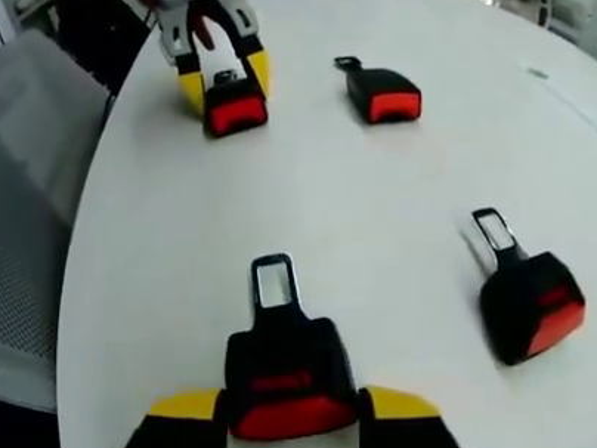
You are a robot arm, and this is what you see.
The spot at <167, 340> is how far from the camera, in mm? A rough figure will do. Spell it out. One hundred forty-two millimetres.
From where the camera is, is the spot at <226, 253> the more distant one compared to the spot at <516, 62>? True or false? False.
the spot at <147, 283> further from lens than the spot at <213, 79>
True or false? False.
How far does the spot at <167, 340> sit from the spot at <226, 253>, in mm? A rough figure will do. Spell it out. Fifty-nine millimetres.
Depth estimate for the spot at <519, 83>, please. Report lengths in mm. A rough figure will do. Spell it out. Three hundred four millimetres.
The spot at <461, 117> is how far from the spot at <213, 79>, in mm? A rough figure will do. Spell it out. Two hundred seventy-two millimetres.
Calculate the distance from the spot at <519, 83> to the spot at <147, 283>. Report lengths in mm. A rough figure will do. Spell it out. Four hundred sixty-four millimetres.
